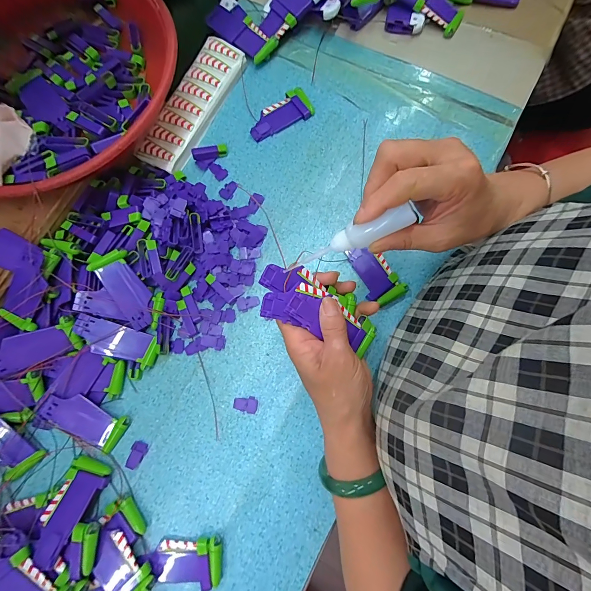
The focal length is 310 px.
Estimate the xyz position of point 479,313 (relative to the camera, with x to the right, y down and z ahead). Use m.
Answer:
(0.129, 0.013, 0.220)

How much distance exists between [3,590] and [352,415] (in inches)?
13.72

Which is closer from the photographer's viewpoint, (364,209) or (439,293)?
(364,209)

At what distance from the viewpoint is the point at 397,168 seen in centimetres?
21.0

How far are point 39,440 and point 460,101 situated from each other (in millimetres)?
663

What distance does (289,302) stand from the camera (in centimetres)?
26.6

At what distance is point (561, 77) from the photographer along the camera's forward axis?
1.777 feet

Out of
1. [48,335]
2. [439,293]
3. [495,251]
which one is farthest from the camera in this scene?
[48,335]

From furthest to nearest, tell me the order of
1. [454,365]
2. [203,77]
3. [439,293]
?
[203,77]
[439,293]
[454,365]

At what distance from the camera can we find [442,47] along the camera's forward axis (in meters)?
0.448

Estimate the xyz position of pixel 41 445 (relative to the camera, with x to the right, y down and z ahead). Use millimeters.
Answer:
(-278, 164, 343)

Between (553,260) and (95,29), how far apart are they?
1.734 feet

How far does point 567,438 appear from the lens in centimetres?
13.7

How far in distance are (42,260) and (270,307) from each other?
24.9cm

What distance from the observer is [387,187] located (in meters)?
0.208

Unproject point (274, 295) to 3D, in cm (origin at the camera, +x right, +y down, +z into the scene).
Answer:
(-1.8, 0.0, 26.6)

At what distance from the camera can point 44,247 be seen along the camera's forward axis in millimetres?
339

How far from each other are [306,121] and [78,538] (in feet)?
1.740

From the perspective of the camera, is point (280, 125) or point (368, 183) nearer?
point (368, 183)

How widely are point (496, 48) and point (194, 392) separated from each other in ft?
2.006

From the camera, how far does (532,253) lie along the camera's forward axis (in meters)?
0.211

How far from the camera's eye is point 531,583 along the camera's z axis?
139 mm
